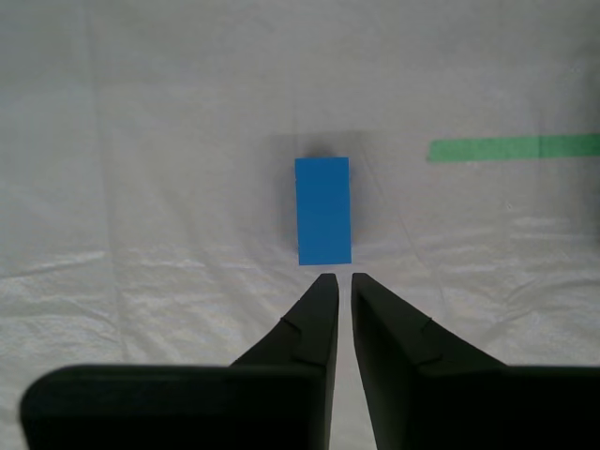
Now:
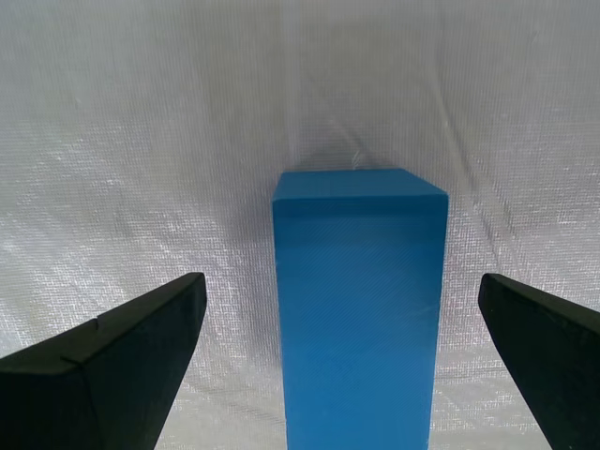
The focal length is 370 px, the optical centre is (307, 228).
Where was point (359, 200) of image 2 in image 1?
[321, 159]
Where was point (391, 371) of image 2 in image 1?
[335, 220]
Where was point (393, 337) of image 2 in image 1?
[334, 207]
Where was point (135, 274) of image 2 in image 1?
[235, 204]
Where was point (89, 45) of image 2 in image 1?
[228, 117]
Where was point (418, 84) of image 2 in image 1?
[345, 130]
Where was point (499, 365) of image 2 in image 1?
[390, 245]
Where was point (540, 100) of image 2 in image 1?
[390, 135]
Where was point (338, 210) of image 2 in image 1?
[315, 162]
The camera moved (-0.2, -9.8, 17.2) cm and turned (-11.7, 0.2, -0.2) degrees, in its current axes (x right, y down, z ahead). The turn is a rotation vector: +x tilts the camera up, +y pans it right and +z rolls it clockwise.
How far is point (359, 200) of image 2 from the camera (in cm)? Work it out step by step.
Match in image 1: (321, 159)
Lens distortion: small
Corrected for the turn = (321, 159) rotated by (11.7, -0.2, 0.2) degrees = (321, 77)
Shift in y = 77 - 200 = -123 px
Pixels from centre = 77 - 228 = -151 px
Depth = (focal length * move down - pixels from centre * move ahead) / shift = (370 * (-9.8) - (-151) * 17.2) / (-123) = (-3626 - (-2597.2)) / (-123) = -1028.8 / (-123) = 8.4 cm
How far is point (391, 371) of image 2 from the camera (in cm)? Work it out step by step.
Match in image 1: (335, 220)
Lens distortion: small
Corrected for the turn = (335, 220) rotated by (11.7, -0.2, 0.2) degrees = (335, 143)
Shift in y = 143 - 371 = -228 px
Pixels from centre = 143 - 228 = -85 px
Depth = (focal length * move down - pixels from centre * move ahead) / shift = (370 * (-9.8) - (-85) * 17.2) / (-228) = (-3626 - (-1462)) / (-228) = -2164 / (-228) = 9.5 cm
